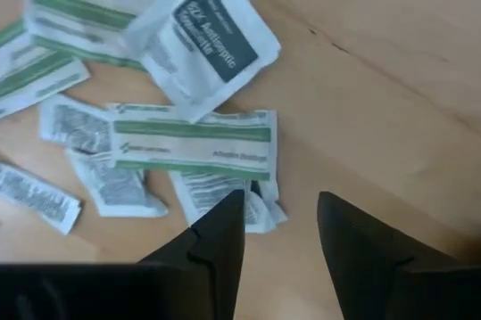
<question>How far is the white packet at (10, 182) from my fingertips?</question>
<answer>18.0 cm.</answer>
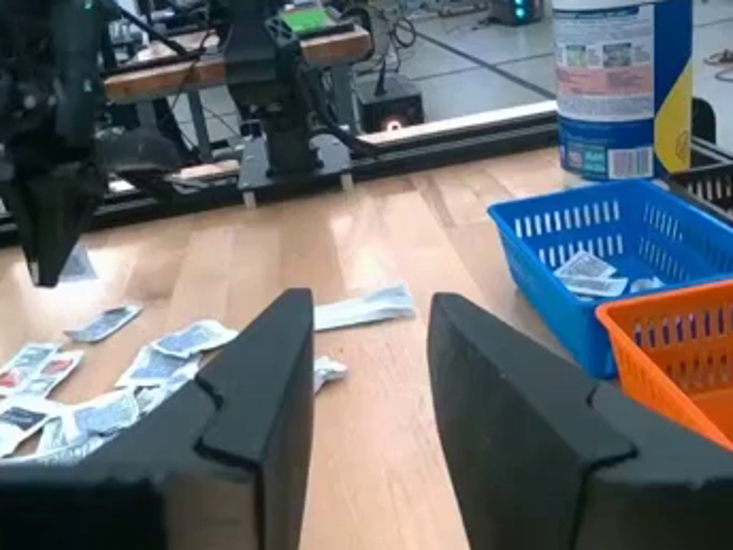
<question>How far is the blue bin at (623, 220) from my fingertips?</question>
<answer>44.7 cm.</answer>
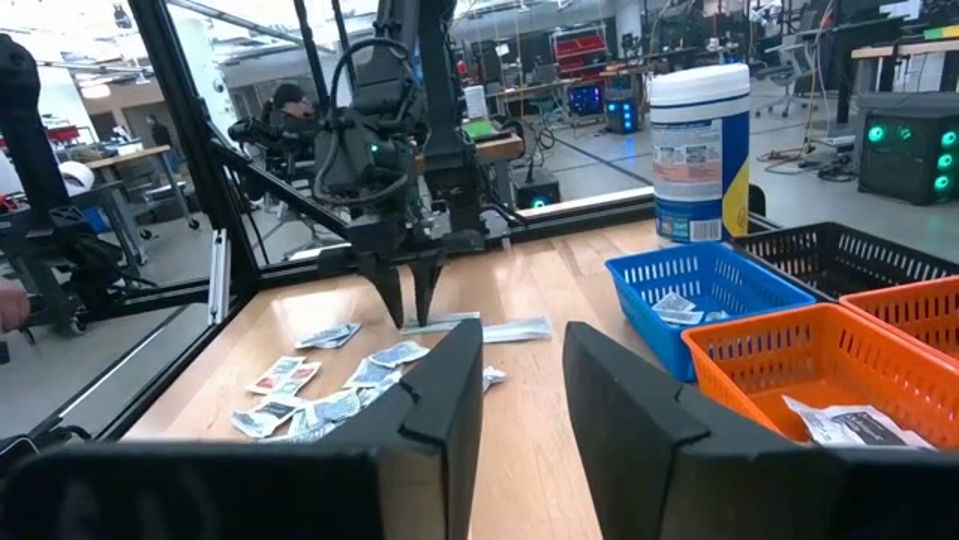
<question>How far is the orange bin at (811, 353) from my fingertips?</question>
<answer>35.2 cm.</answer>
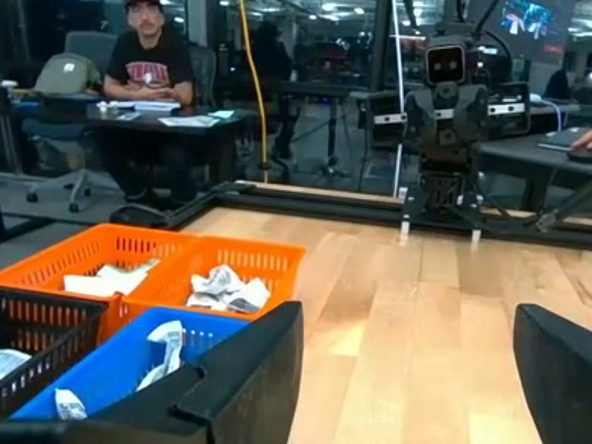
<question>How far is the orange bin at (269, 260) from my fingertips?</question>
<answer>39.8 cm.</answer>
